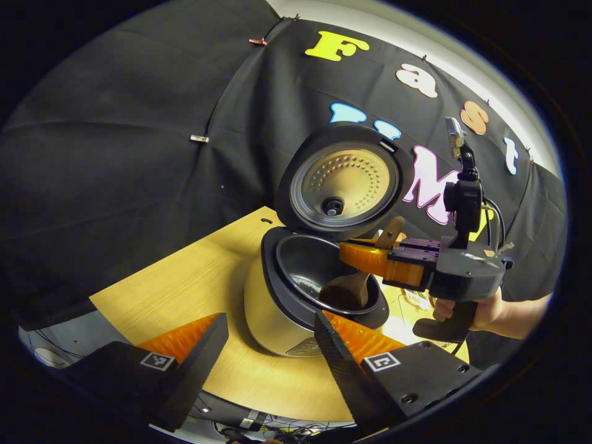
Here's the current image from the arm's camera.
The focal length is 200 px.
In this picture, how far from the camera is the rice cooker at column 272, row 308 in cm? 21.9 cm
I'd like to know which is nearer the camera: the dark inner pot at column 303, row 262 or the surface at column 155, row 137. the dark inner pot at column 303, row 262
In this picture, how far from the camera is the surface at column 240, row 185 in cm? 84.7 cm
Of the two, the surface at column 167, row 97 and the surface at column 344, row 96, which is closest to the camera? the surface at column 167, row 97
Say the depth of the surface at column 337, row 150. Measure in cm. 28.4 cm
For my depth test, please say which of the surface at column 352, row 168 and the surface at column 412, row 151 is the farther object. the surface at column 412, row 151
